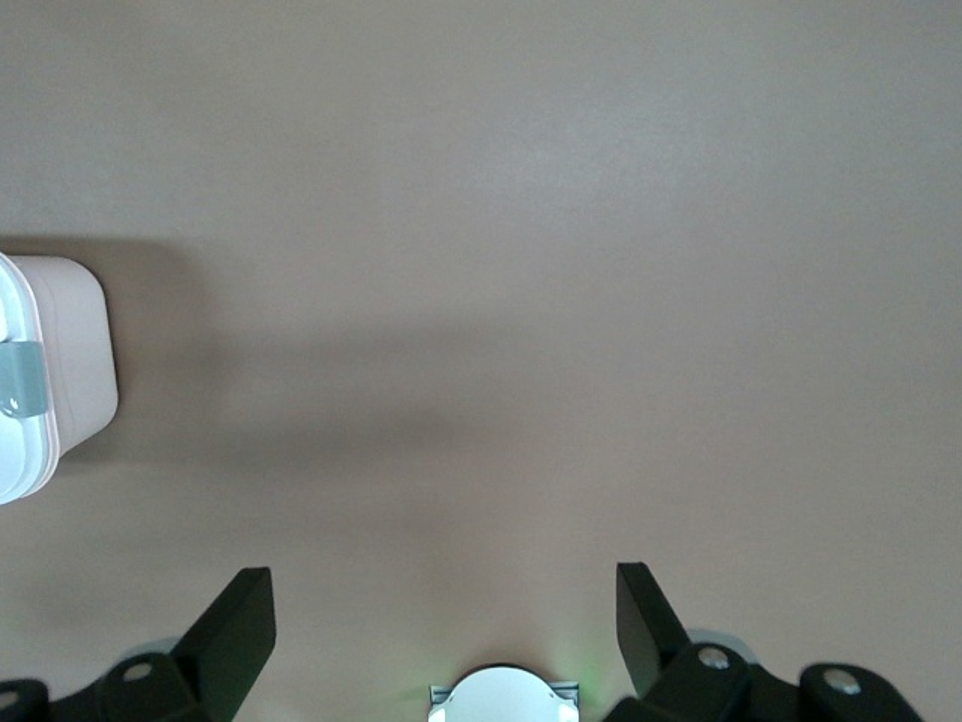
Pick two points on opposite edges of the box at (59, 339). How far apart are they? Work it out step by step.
Actual size ~ 20.1 cm
Endpoints: (59, 257), (59, 458)
Apparent size = 458 - 257 = 201 px
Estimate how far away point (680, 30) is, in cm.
55.2
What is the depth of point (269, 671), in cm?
73.6
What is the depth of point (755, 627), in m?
0.698
